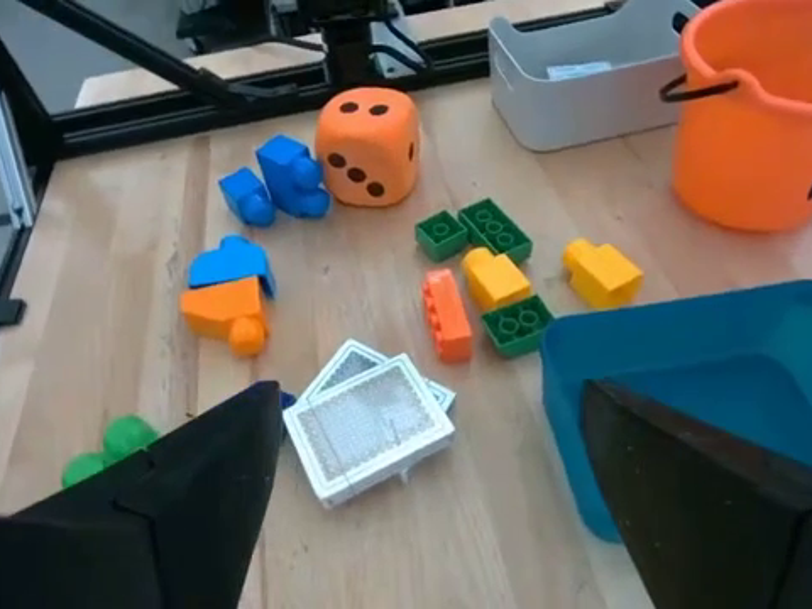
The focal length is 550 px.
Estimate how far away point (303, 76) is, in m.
0.645
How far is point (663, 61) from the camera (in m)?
0.471
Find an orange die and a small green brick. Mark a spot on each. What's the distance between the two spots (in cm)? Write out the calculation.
Orange die: pixel (367, 120), depth ≈ 46.3 cm
Small green brick: pixel (496, 234), depth ≈ 44.4 cm
Difference across the image ≈ 14.4 cm
Depth difference = 46.3 - 44.4 = 1.9 cm
Straight-line distance = sqrt(difference across the image^2 + depth difference^2) = sqrt(14.4^2 + 1.9^2) = 14.5 cm
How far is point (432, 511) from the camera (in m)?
0.337
